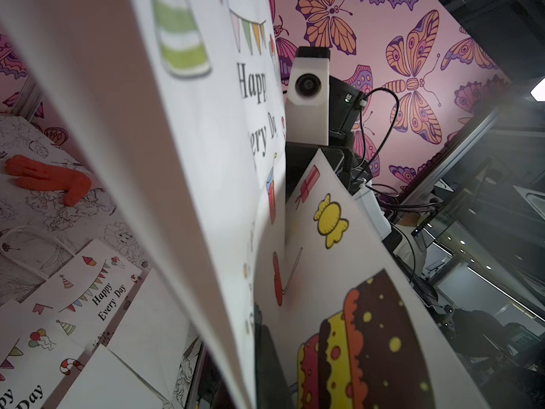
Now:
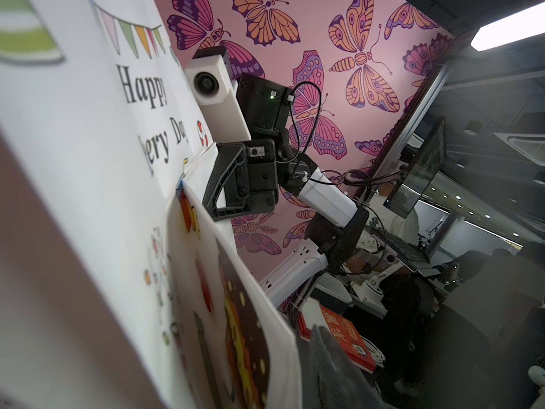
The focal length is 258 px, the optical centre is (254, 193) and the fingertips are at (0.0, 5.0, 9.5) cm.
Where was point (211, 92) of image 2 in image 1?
[310, 94]
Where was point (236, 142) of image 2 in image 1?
[311, 144]
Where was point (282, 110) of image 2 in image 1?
[351, 114]
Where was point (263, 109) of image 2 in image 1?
[335, 112]
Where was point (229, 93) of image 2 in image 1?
[326, 96]
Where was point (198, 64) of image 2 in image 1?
[305, 64]
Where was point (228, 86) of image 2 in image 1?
[327, 90]
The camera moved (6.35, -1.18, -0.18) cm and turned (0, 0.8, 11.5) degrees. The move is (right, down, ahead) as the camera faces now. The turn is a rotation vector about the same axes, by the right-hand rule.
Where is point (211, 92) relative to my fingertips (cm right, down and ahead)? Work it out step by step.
Match in image 1: (310, 94)
Lens distortion: small
Without the rotation = (310, 94) rotated by (0, -0.8, -11.5) degrees = (285, 85)
Disparity in x = 285 - 211 = 74 px
Pixels from centre = 285 - 254 = 31 px
Depth = (focal length · move right - pixels from centre · move ahead) / disparity = (258 · 6.35 - 31 · (-0.18)) / 74 = (1638.3 - (-5.58)) / 74 = 1643.88 / 74 = 22.2 cm
Right of the camera ≈ -3.7 cm
Down from the camera ≈ -8.2 cm
From the fingertips = (right, down, depth) - fingertips = (-3.7, -8.2, 22.2) - (0.0, 5.0, 9.5) = (-3.7, -13.2, 12.7) cm
Would the fingertips close on that exact spot? no
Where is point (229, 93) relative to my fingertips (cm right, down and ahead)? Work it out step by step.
Match in image 1: (326, 96)
Lens distortion: small
Without the rotation = (326, 96) rotated by (0, -0.8, -11.5) degrees = (301, 84)
Disparity in x = 301 - 229 = 72 px
Pixels from centre = 301 - 254 = 47 px
Depth = (focal length · move right - pixels from centre · move ahead) / disparity = (258 · 6.35 - 47 · (-0.18)) / 72 = (1638.3 - (-8.46)) / 72 = 1646.76 / 72 = 22.9 cm
Right of the camera ≈ -2.2 cm
Down from the camera ≈ -8.4 cm
From the fingertips = (right, down, depth) - fingertips = (-2.2, -8.4, 22.9) - (0.0, 5.0, 9.5) = (-2.2, -13.4, 13.4) cm
Would the fingertips close on that exact spot? no
